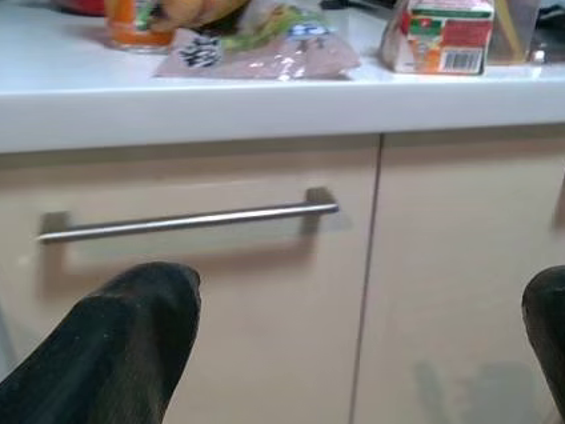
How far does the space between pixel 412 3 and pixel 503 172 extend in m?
0.163

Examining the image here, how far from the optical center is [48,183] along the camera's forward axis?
34.5 centimetres

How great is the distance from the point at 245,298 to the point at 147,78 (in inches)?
7.14

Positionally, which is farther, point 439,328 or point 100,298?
point 439,328

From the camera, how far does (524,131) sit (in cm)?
42.6

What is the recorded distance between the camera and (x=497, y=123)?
0.402 metres

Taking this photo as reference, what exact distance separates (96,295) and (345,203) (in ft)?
1.129

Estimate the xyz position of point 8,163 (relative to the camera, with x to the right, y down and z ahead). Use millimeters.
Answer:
(-162, -28, 333)

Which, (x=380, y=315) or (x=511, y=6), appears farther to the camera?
(x=380, y=315)

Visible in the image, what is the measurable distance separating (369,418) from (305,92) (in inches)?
13.97

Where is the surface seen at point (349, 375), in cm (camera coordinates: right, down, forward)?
(6.4, 15.5, 50.6)

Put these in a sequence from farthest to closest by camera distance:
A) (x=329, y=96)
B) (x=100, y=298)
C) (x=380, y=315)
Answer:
(x=380, y=315) → (x=329, y=96) → (x=100, y=298)

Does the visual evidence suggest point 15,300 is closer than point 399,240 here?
Yes

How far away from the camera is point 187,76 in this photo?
354mm

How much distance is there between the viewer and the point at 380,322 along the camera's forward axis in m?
0.484

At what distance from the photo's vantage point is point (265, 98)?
13.63 inches

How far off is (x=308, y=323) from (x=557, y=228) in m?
0.250

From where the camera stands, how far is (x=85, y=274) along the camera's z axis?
1.247 ft

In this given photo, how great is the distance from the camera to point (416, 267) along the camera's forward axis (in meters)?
0.466

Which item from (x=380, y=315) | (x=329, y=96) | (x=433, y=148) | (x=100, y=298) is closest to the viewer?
(x=100, y=298)

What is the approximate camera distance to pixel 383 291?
468 millimetres

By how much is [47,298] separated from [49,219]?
61mm

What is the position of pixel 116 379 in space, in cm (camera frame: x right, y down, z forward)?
(-2.0, 2.1, 6.8)
